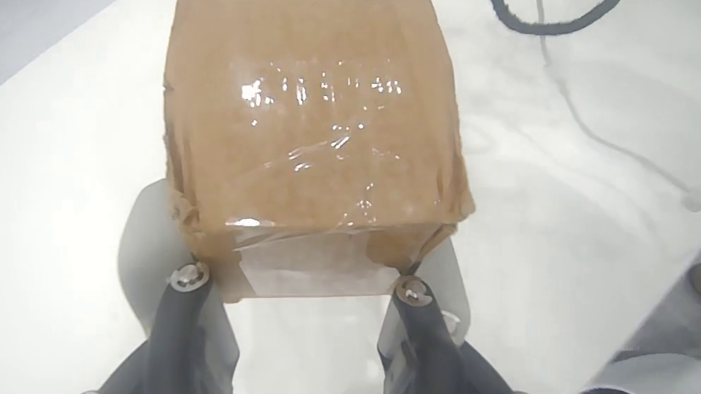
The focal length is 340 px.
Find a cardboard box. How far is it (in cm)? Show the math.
Pixel: (317, 173)
Edge pixels: (166, 145), (458, 131)
Size in pixels = √((458 − 166)² + (145 − 131)²) = 292 px
Actual size ≈ 7.4 cm
Depth = focal length × actual size ÷ size in pixels = 340 × 7.4 ÷ 292 = 8.6 cm
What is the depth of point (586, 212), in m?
0.235
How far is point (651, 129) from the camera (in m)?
0.246
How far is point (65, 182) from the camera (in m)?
0.329
